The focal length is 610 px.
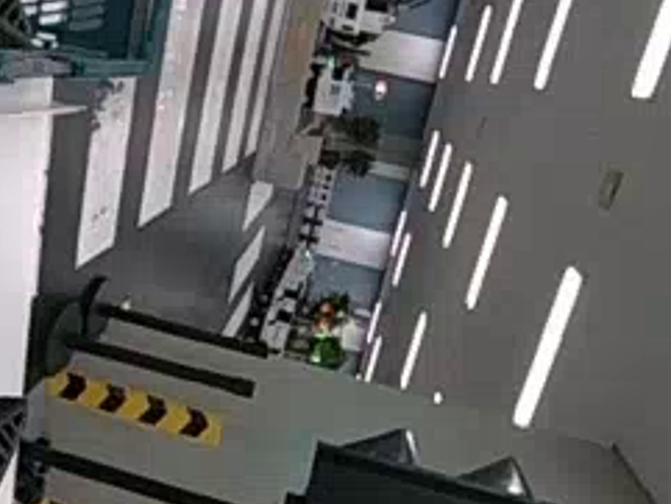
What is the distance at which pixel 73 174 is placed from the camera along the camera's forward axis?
2.30m

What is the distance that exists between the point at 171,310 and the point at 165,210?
107.3 centimetres

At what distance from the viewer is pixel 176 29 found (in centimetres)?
303.8

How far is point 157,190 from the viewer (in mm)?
3404

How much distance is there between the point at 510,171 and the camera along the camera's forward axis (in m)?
6.56

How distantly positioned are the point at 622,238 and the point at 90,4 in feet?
12.57

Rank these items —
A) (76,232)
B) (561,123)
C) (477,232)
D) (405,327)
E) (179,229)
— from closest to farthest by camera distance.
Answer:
(76,232)
(179,229)
(561,123)
(477,232)
(405,327)

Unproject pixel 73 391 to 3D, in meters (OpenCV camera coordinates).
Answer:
(-1.163, 0.622, 2.585)

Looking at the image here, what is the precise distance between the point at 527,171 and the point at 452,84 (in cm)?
691.1

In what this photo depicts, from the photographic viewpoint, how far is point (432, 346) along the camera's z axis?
8157 mm

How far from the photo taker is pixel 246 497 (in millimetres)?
2638

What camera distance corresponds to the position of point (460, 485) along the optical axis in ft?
6.03

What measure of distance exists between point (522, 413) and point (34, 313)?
3554mm

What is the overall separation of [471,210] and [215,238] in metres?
3.80

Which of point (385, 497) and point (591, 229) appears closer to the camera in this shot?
point (385, 497)

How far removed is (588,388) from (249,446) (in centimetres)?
215.9

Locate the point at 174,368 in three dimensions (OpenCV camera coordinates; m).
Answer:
(-0.673, 0.486, 2.466)

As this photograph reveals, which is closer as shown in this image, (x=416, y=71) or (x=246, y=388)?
(x=246, y=388)

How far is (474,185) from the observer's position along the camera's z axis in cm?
823.0

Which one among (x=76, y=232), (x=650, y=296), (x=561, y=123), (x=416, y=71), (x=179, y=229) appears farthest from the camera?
(x=416, y=71)

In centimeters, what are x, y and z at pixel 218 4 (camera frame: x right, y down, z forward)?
(-73.7, -156.6, 367.2)

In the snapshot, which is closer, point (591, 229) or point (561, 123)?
point (591, 229)

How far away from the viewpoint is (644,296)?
3.38m
